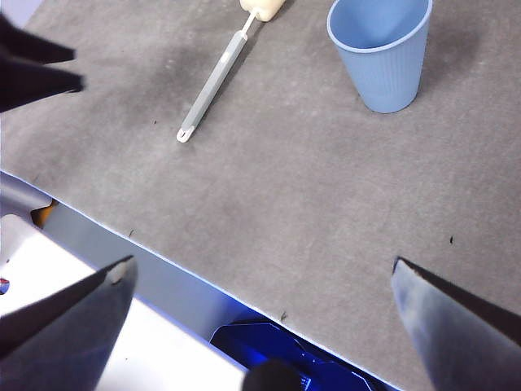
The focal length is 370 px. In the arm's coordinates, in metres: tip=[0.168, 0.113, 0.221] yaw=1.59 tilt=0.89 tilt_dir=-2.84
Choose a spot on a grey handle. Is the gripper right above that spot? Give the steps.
Grey handle: at (236, 45)
Where the gripper would land: (347, 334)
Offset right in the picture ≈ -0.106 m
Offset up in the picture ≈ 0.356 m
Picture right, in the arm's axes = (cos(yaw), sin(yaw)) = (cos(1.59), sin(1.59)) = (-0.019, 1.000)
Picture up, in the arm's axes = (-sin(yaw), cos(yaw)) = (-1.000, -0.019)
Move = offset right * picture right + offset up * picture up = -0.106 * (-0.019, 1.000) + 0.356 * (-1.000, -0.019) = (-0.354, -0.113) m
Target = tip + move = (0.168, 0.113) + (-0.354, -0.113) = (-0.186, 0.000) m
Distance to move = sqrt((-0.354)^2 + (-0.113)^2) = 0.372 m
Lined up (within 0.02 m)? 0.372 >= 0.02, so no
